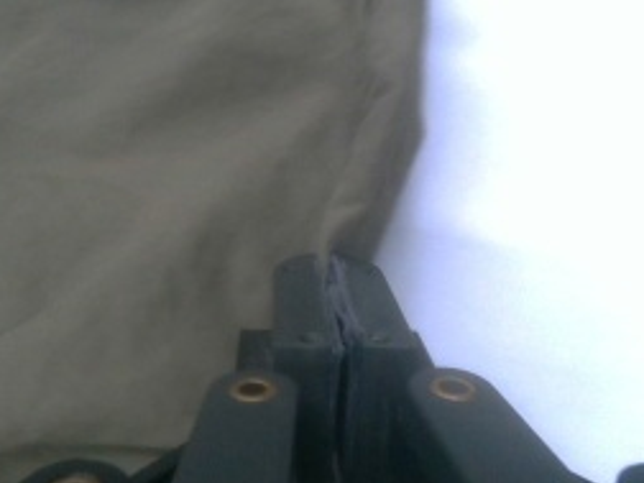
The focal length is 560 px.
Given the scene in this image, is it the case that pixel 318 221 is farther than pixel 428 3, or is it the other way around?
pixel 428 3

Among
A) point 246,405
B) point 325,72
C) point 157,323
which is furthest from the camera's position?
point 325,72

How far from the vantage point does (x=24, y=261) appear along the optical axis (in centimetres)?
14.1

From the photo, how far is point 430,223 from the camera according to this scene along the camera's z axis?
14.7 cm

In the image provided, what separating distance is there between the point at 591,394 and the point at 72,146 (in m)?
0.149

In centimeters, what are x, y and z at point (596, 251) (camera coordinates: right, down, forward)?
(6.7, 0.3, 14.3)

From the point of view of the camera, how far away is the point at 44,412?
11.8cm

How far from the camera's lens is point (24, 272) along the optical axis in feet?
0.460

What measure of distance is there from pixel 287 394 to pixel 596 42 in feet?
0.478

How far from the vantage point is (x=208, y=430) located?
61 mm

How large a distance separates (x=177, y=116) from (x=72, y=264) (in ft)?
0.164

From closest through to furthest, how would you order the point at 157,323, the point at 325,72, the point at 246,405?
the point at 246,405 < the point at 157,323 < the point at 325,72

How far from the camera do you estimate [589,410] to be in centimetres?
13.1

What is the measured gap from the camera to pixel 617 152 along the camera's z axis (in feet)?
0.500

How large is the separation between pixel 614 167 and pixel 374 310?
9.7 cm

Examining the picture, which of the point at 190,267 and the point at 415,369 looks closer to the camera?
the point at 415,369

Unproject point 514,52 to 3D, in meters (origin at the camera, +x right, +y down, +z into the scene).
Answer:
(0.054, -0.053, 0.163)

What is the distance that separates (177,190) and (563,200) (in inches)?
3.91

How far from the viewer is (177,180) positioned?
145mm

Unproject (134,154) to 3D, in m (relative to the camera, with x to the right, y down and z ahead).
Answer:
(-0.053, -0.024, 0.152)

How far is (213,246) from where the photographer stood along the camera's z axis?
136 millimetres

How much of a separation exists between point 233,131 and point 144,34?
1.80 inches
